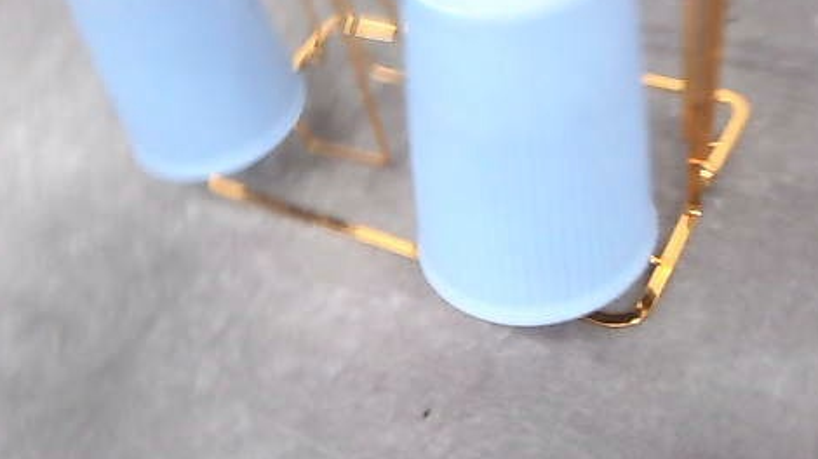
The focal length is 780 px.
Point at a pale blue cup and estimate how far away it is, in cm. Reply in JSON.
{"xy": [521, 21], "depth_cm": 19.1}
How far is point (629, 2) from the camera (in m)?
0.20
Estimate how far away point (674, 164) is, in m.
0.33
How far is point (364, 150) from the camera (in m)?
0.38
